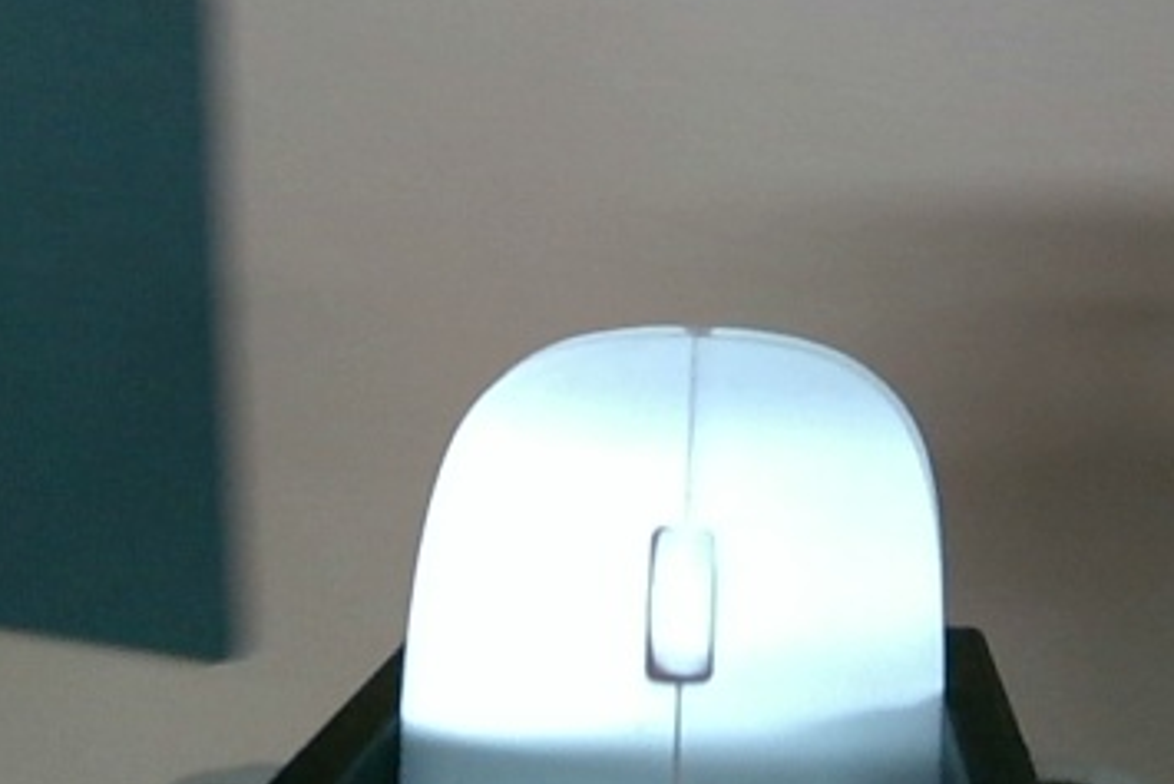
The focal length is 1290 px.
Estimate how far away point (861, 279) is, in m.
0.326
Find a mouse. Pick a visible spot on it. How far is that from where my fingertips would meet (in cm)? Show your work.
Where the fingertips would meet: pixel (687, 690), depth ≈ 16.4 cm
Mouse: pixel (672, 686), depth ≈ 13.5 cm
Ahead = object depth - fingertip depth = 13.5 - 16.4 = -2.9 cm
Right of the fingertips ≈ 0.0 cm
Down from the fingertips ≈ -1.2 cm
Total distance = √(ahead² + right² + down²) = √((-2.9)² + 0.0² + (-1.2)²) = 3.1 cm
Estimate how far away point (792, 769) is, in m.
0.136
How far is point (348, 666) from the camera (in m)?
0.378
